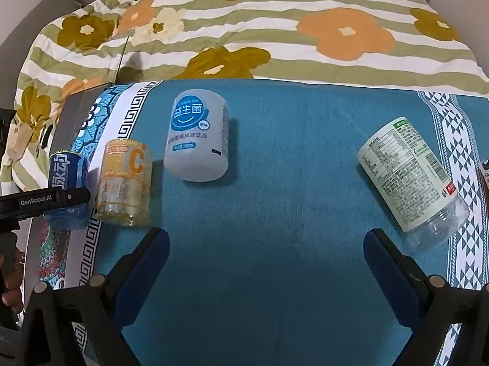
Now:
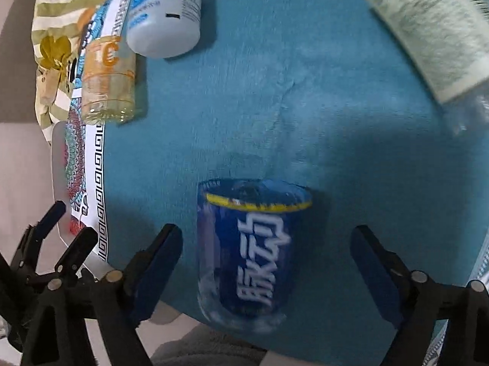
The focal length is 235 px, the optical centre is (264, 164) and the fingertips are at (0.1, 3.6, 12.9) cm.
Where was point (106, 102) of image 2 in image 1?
[124, 206]
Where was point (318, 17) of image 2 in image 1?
[321, 171]
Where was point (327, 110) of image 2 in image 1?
[325, 244]
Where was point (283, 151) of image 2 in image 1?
[288, 277]
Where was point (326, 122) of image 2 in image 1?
[324, 254]
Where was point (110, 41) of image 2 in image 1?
[137, 147]
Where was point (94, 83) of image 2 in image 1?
[117, 184]
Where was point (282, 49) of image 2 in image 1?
[294, 196]
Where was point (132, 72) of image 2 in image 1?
[149, 182]
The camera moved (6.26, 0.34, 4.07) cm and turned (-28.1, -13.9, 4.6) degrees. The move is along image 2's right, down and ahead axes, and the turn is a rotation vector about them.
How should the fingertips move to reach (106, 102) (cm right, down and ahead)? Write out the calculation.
Match in image 1: (124, 206)
Lens distortion: too large to triangulate
Depth by eye: about 16.5 cm
Right of the camera: about -13.8 cm
Down from the camera: about -5.5 cm
Offset = (right, down, depth) - fingertips = (-13.8, -5.5, 16.5) - (0.1, 3.6, 12.9) = (-13.9, -9.1, 3.6) cm
Would the fingertips close on that exact spot? no
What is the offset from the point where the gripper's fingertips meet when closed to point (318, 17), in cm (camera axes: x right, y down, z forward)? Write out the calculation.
Match in image 1: (321, 171)
Lens distortion: too large to triangulate
Depth by eye: about 13.6 cm
Right of the camera: about 3.8 cm
Down from the camera: about -10.3 cm
Offset = (right, down, depth) - fingertips = (3.8, -10.3, 13.6) - (0.1, 3.6, 12.9) = (3.7, -13.9, 0.7) cm
Would the fingertips close on that exact spot? no
